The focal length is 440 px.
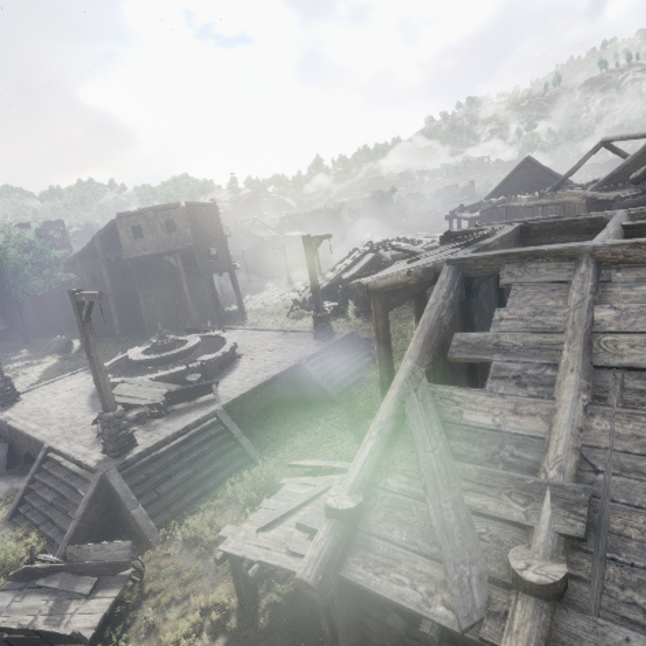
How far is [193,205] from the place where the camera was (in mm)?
33265

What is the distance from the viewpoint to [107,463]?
12.0 meters

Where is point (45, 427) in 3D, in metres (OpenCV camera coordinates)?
(-9.90, 3.70, 15.52)

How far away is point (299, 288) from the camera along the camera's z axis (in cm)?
4910

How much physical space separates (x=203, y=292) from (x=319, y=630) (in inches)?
1142

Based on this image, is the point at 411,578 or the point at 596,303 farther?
the point at 596,303

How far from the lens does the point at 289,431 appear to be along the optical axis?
15428 mm

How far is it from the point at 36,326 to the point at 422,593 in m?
48.6

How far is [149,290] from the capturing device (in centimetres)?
3339

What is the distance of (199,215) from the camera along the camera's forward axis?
110 feet

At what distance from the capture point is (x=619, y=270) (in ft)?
23.7

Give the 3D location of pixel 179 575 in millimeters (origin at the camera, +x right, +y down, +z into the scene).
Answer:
(-3180, 5565, 9851)

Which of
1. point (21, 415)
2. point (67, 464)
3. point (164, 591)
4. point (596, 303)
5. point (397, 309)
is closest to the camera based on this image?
point (596, 303)

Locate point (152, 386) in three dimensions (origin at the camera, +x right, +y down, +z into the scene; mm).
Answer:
(-6194, 2278, 15811)

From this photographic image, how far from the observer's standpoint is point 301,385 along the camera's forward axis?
17.6 meters

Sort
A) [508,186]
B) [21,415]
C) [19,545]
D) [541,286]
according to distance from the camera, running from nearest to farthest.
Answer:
[541,286], [19,545], [21,415], [508,186]

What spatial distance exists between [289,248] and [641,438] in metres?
69.7

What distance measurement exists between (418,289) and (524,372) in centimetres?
565

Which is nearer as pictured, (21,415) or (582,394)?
(582,394)

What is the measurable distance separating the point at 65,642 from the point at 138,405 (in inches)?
305

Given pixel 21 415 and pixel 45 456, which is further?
pixel 21 415

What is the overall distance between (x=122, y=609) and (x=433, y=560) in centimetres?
722

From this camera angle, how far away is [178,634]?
329 inches
